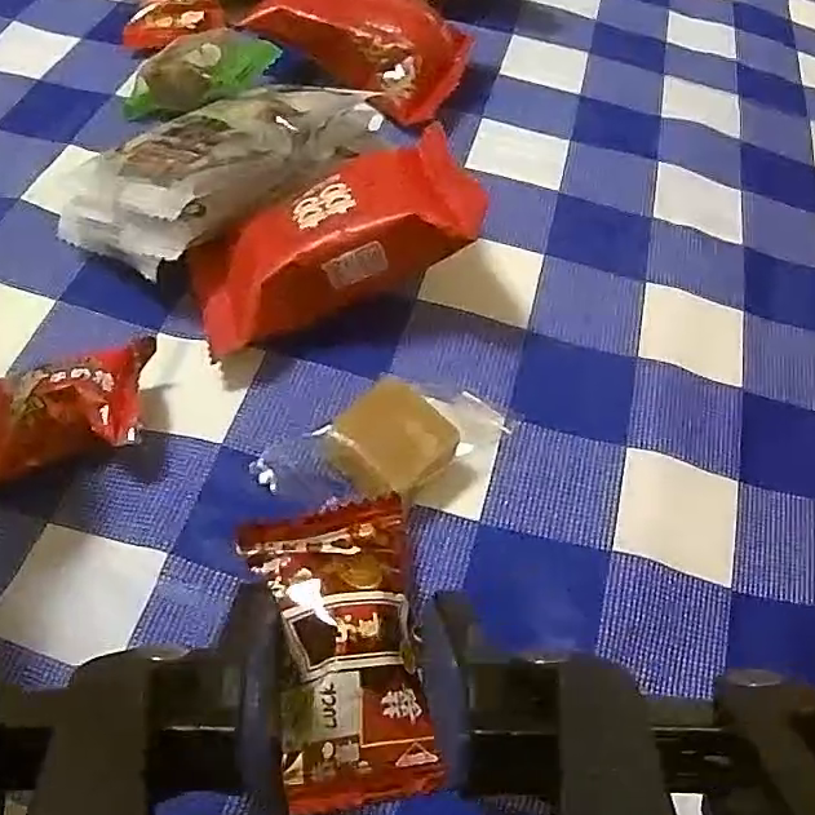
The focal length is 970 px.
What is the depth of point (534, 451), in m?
0.202
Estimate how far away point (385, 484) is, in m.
0.184
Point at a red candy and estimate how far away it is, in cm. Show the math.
Location: (376, 220)
Opposite edges: (199, 306), (471, 175)
Span in the image = sqrt((471 - 199)^2 + (306 - 175)^2) = 302 px
True span ≈ 6.7 cm
Depth = focal length * true span / span in the image = 970 * 6.7 / 302 = 21.5 cm
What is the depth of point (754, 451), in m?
0.205
